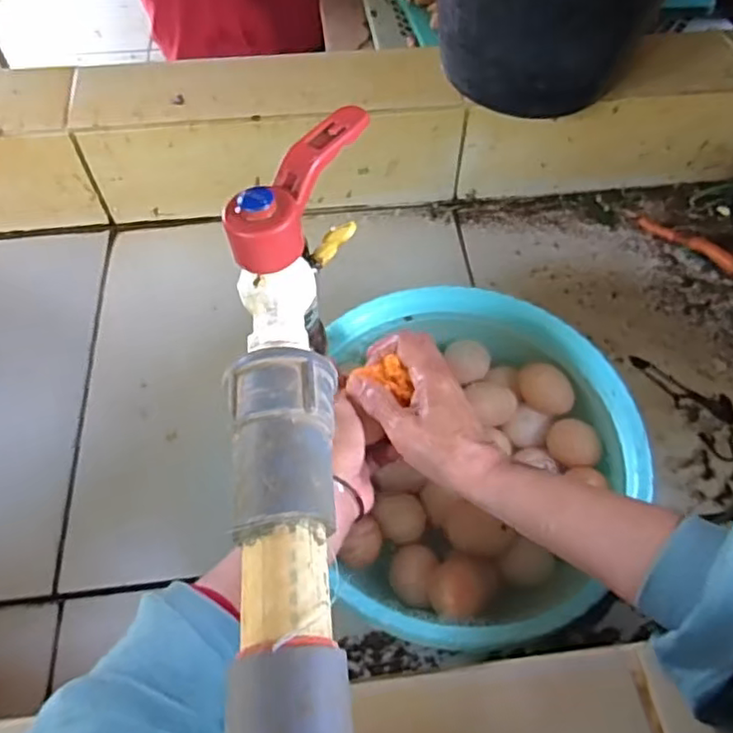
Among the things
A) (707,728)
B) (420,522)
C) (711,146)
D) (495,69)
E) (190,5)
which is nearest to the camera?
(707,728)

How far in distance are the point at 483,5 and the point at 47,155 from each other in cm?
44.2

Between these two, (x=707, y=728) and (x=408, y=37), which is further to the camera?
(x=408, y=37)

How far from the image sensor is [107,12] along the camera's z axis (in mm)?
2183

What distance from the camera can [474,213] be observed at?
0.739 metres

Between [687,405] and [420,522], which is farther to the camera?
[687,405]

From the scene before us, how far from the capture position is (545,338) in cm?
55.5

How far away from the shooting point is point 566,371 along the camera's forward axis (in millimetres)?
551

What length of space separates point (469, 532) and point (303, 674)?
1.108 feet

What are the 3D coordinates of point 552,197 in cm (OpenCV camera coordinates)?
(22.3, -20.3, 75.1)

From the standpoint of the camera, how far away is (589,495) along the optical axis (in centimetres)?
38.8

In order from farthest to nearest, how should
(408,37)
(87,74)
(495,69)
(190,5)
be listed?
(190,5) → (408,37) → (87,74) → (495,69)

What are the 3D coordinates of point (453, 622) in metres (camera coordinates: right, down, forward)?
(0.059, 0.170, 0.446)

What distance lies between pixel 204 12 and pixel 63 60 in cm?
130.0

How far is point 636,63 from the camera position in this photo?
1.990ft

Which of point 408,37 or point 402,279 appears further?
point 408,37

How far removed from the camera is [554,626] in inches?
16.94

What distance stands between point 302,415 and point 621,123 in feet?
1.975

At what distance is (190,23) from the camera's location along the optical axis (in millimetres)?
1123

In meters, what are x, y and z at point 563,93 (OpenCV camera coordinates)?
(0.190, -0.263, 0.595)

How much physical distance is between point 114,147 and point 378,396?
0.404m

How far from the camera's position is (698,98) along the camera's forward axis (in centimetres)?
64.4

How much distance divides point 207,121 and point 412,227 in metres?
0.249
